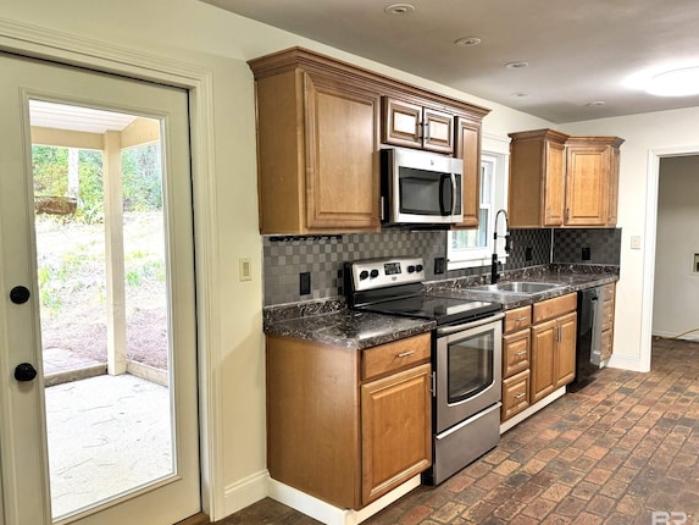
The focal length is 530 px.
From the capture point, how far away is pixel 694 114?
15.6 feet

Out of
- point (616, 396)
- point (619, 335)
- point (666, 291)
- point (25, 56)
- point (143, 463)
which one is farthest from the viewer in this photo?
point (666, 291)

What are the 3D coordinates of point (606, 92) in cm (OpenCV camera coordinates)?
(199, -132, 416)

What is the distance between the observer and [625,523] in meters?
2.47

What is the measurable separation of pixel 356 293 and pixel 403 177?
71 centimetres

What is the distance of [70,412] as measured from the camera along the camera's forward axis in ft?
6.88

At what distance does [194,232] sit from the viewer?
2.44 metres

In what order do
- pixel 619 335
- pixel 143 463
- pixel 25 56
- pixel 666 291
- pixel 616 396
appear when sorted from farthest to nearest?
pixel 666 291
pixel 619 335
pixel 616 396
pixel 143 463
pixel 25 56

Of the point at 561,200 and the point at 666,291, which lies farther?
the point at 666,291

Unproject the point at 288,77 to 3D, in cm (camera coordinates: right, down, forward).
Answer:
(-28, -85, 244)

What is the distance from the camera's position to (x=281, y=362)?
2.63m

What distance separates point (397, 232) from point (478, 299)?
0.69 meters

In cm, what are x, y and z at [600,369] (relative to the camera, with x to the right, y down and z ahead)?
(243, 103, 513)

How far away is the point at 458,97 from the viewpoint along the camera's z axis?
4.08 m

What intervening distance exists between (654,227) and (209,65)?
442 centimetres

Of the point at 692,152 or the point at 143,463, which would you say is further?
the point at 692,152

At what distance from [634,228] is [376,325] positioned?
3.63 m

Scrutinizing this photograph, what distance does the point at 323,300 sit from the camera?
295 cm

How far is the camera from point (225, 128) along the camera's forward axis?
2487 mm

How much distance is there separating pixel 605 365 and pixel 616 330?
37 centimetres

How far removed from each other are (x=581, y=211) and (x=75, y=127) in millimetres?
4332

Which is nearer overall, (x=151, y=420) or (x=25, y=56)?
(x=25, y=56)

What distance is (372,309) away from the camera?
9.91 feet
